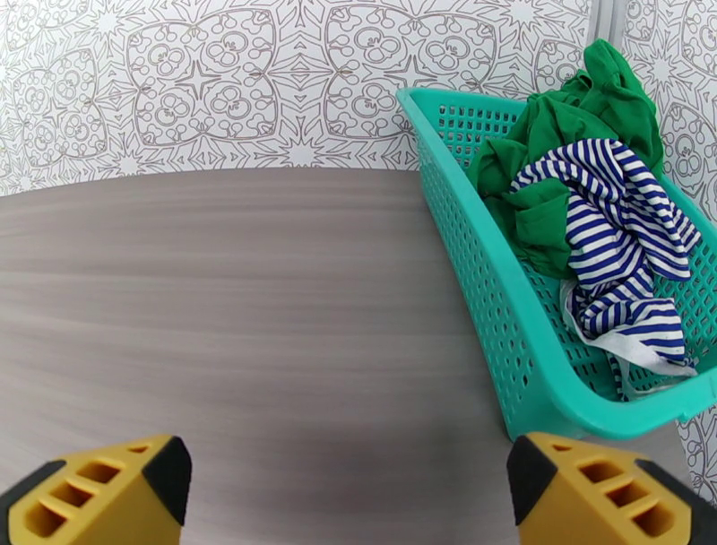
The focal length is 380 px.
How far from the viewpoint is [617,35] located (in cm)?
28.1

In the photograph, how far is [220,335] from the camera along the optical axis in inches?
9.41

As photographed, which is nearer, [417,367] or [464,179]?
[464,179]

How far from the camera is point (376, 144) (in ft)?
1.400

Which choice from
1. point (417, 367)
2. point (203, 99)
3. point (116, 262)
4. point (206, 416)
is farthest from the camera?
point (203, 99)

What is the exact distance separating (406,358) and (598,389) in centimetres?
14.1

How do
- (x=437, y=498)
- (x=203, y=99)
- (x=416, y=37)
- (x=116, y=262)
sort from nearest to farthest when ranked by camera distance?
(x=437, y=498), (x=116, y=262), (x=416, y=37), (x=203, y=99)

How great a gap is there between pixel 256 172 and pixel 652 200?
385 millimetres

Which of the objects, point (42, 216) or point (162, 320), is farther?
point (42, 216)

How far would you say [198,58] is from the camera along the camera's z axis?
339 mm

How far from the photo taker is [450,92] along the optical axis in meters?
0.335

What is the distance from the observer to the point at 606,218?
223mm

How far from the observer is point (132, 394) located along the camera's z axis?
197mm

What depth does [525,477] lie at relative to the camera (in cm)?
8.1

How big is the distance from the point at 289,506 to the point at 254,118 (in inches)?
15.39

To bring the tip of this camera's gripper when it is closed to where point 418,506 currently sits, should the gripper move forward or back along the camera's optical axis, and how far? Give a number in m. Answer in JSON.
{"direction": "forward", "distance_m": 0.073}

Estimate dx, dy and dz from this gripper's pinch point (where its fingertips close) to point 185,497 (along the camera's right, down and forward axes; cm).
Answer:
(-5.1, 1.4, -0.6)

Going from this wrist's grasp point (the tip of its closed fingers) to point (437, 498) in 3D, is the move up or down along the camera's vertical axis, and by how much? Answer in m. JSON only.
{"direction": "down", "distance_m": 0.066}

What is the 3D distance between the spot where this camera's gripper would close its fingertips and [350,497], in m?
0.099

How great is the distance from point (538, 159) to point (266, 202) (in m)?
0.253

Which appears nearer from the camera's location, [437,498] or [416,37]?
[437,498]

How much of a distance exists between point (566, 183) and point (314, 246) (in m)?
0.207

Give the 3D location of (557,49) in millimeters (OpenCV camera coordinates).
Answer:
(237, -268, 332)

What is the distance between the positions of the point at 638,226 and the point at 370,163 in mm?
315

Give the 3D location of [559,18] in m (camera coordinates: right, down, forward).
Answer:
(0.236, -0.300, 0.303)

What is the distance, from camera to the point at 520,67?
13.94 inches

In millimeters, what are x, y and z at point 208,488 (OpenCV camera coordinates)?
(-78, 111, 162)
